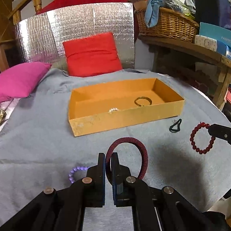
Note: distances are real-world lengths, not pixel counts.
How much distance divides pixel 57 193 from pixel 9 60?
3.683ft

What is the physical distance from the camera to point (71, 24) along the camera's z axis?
733mm

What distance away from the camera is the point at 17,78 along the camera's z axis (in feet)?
1.361

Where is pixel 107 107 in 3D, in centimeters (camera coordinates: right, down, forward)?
(-2.7, -3.0, 44.3)

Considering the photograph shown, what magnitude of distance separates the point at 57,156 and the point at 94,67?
69.4cm

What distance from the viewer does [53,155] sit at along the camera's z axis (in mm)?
288

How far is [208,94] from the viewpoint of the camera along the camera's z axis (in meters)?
0.719

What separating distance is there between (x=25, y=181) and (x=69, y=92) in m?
0.458

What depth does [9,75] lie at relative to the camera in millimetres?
418

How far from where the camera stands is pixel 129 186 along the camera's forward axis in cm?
7.0

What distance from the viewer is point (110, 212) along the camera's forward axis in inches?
7.14

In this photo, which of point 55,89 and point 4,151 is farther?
point 55,89

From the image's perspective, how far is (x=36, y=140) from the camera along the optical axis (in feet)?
1.075

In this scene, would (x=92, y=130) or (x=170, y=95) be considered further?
(x=170, y=95)

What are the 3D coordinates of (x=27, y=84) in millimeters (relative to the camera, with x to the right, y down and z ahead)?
(-377, -145, 424)

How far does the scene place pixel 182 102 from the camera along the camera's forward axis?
358 mm

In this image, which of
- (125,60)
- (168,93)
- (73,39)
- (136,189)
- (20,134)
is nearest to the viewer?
(136,189)

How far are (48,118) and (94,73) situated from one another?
1.658 ft

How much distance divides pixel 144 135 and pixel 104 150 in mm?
118

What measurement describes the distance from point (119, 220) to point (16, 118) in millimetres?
563

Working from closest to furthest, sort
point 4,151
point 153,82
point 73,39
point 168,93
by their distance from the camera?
point 4,151 → point 168,93 → point 153,82 → point 73,39

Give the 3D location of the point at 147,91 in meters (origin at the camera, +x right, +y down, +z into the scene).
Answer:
(0.142, -0.111, 0.533)
